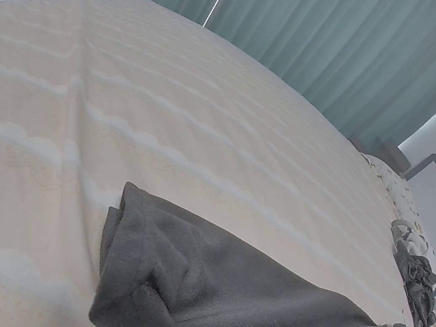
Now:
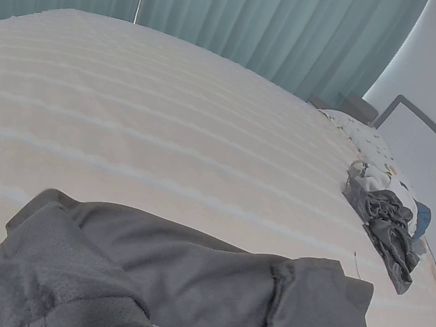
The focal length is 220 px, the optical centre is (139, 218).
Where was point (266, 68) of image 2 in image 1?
[320, 101]
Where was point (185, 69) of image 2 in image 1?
[287, 107]
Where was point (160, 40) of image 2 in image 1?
[246, 59]
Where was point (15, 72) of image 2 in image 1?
[173, 79]
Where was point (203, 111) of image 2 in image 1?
[323, 170]
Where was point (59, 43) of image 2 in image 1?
[181, 46]
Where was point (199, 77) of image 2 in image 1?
[299, 120]
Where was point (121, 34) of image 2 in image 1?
[218, 46]
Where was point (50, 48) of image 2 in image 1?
[179, 52]
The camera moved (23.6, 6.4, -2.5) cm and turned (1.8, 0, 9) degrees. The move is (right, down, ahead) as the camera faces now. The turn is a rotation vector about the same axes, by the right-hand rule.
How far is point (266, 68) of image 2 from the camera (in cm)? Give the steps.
Same point in image 1: (320, 101)
Lens distortion: too large to triangulate
Estimated depth ≈ 119.3 cm
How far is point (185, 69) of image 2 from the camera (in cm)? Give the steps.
Same point in image 1: (287, 107)
Lens distortion: too large to triangulate
Estimated depth ≈ 54.5 cm
